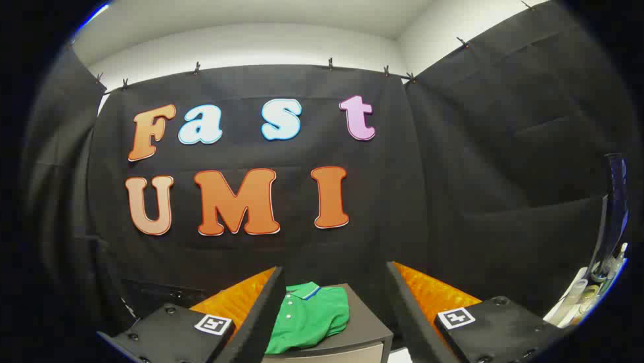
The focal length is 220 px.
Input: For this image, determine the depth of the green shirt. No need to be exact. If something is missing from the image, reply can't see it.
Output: About 15 in.
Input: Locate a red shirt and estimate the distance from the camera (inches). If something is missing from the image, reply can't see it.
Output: can't see it
